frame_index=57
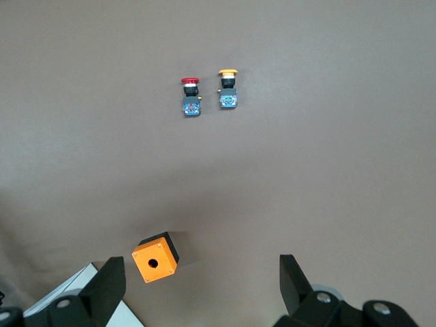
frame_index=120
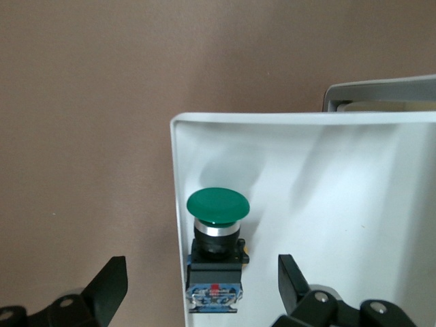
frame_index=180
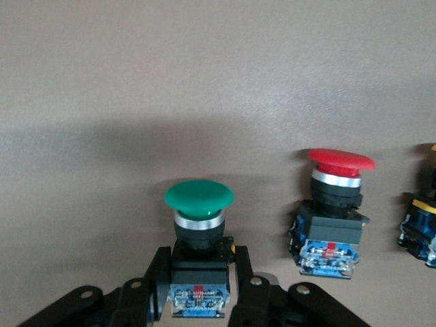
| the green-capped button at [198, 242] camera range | 14.0 centimetres |
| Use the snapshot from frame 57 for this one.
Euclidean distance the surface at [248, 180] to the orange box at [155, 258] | 26.6 centimetres |
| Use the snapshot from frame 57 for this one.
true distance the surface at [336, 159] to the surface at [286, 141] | 11.7 centimetres |
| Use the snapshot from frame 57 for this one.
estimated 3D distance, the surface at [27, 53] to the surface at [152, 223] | 47.1 centimetres |
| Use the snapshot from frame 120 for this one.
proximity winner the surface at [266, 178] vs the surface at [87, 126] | the surface at [266, 178] |
